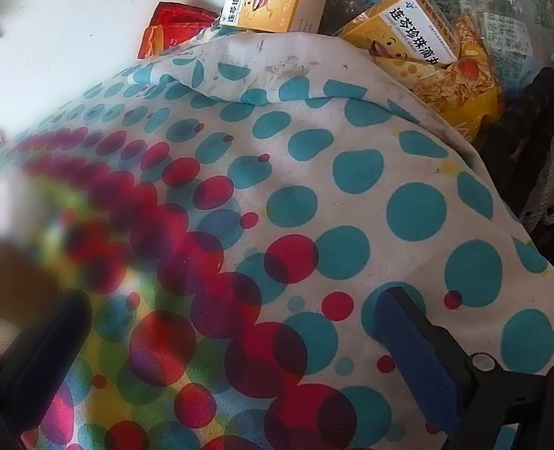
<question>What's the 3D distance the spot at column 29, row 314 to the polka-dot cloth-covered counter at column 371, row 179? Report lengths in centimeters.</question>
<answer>17.3 centimetres.</answer>
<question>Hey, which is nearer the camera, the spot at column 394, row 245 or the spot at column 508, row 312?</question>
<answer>The spot at column 508, row 312.</answer>
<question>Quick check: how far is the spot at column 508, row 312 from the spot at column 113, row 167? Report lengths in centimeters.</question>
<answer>23.6 centimetres.</answer>
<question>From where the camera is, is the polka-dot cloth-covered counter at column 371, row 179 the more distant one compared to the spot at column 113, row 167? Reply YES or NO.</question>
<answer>NO.</answer>
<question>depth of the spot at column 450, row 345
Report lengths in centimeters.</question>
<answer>8.0 centimetres.</answer>
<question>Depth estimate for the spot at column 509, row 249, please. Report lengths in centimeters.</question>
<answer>10.7 centimetres.</answer>
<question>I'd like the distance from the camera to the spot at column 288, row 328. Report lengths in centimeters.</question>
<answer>12.4 centimetres.</answer>
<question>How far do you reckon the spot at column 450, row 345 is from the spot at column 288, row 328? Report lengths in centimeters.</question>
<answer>6.2 centimetres.</answer>
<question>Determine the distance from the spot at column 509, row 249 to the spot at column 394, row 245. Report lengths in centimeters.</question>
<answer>4.8 centimetres.</answer>
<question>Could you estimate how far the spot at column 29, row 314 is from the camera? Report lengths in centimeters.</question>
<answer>12.7 centimetres.</answer>
